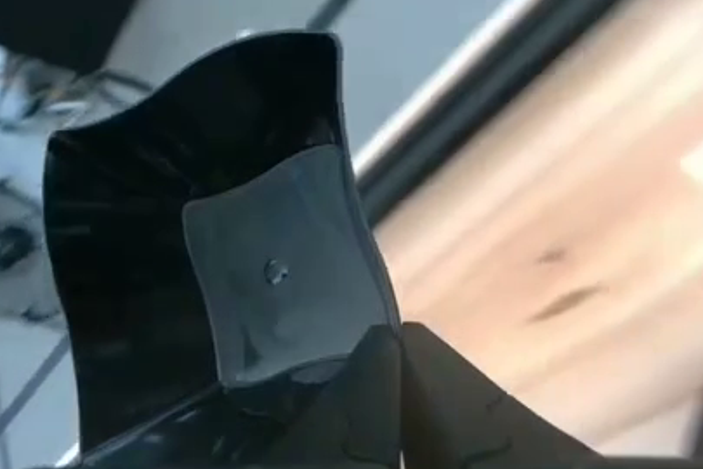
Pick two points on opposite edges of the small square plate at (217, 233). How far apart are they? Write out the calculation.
True size ≈ 4.5 cm
Edges: (205, 301), (373, 245)
Size in pixels = sqrt((373 - 205)^2 + (301 - 245)^2) = 177 px
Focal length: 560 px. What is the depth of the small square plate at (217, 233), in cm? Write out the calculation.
Depth = focal length * true size / size in pixels = 560 * 4.5 / 177 = 14.2 cm
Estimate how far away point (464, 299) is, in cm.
25.0
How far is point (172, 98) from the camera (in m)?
0.131
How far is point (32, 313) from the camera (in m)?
1.888
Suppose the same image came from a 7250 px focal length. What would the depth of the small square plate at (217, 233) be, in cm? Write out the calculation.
Depth = focal length * true size / size in pixels = 7250 * 4.5 / 177 = 184.3 cm
